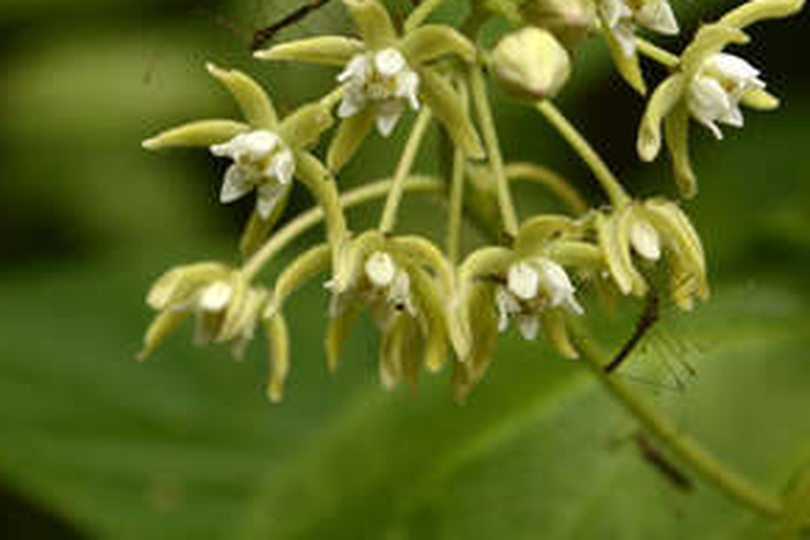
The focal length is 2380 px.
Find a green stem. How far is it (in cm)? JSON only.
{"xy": [672, 432], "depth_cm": 13.4}
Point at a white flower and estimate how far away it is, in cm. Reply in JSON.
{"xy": [257, 168], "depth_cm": 12.7}
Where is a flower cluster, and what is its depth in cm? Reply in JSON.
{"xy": [474, 171], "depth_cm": 13.0}
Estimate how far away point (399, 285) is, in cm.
12.4
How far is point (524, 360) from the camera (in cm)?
15.5
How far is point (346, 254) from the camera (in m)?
0.124
